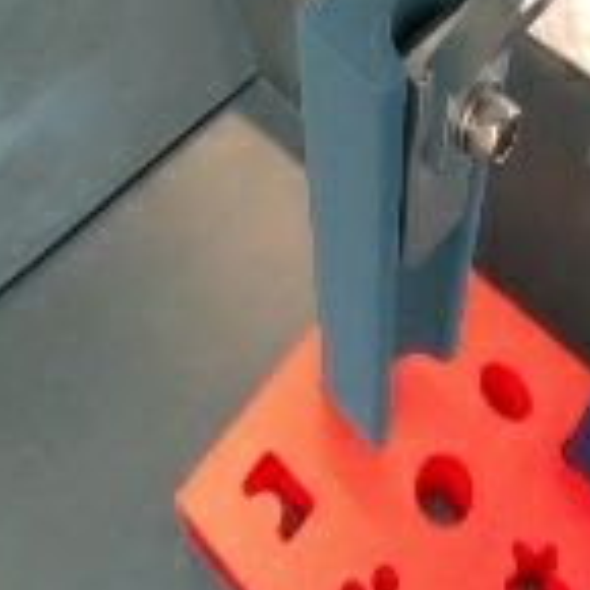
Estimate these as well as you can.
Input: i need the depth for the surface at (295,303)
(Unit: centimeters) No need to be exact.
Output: 51
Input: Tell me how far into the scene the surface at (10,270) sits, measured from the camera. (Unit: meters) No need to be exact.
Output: 0.53
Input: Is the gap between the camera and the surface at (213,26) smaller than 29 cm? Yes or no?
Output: no
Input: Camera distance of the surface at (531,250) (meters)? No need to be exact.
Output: 0.47
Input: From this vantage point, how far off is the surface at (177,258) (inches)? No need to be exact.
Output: 21
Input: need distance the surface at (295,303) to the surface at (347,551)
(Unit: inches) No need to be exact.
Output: 7
